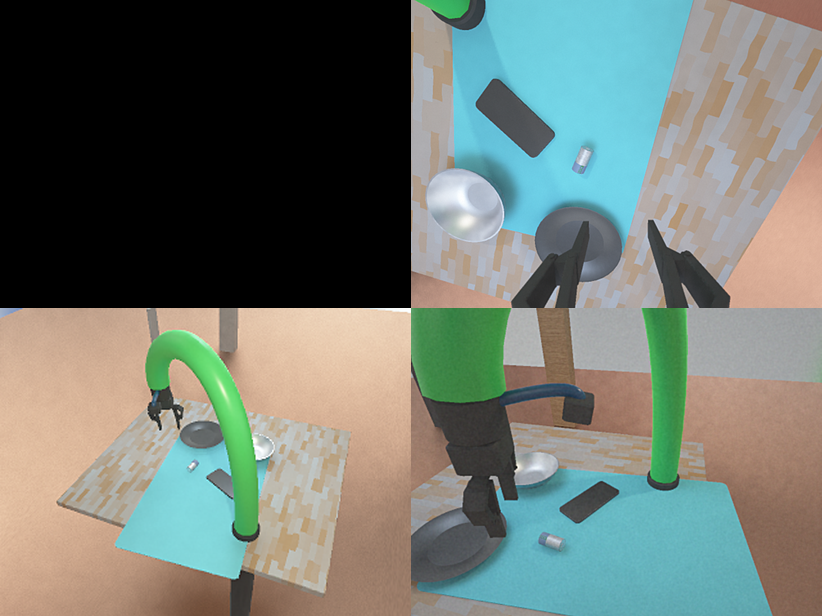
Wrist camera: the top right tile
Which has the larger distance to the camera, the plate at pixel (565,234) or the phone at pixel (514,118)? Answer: The plate
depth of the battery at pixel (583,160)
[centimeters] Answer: Approximately 30.7 centimeters
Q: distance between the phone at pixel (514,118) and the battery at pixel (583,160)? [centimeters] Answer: Approximately 15.6 centimeters
